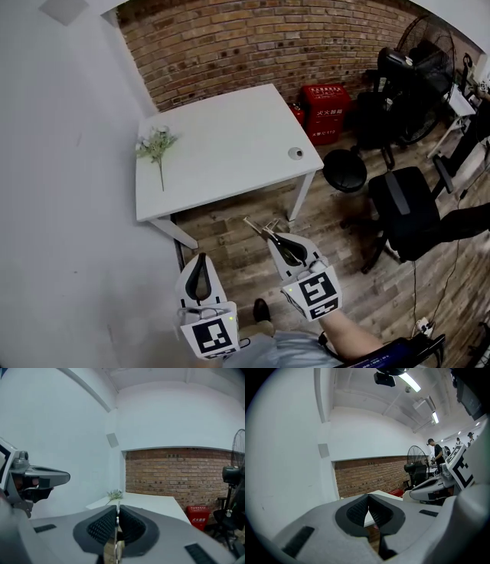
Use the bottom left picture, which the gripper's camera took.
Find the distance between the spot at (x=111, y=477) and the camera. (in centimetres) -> 108.1 cm
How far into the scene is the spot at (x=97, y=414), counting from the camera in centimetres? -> 85.0 cm
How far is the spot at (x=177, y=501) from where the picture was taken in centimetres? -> 86.7 cm
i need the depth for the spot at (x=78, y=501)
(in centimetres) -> 52.8 cm
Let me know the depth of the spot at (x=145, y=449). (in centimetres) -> 106.5 cm
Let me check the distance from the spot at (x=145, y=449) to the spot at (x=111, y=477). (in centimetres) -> 69.6 cm
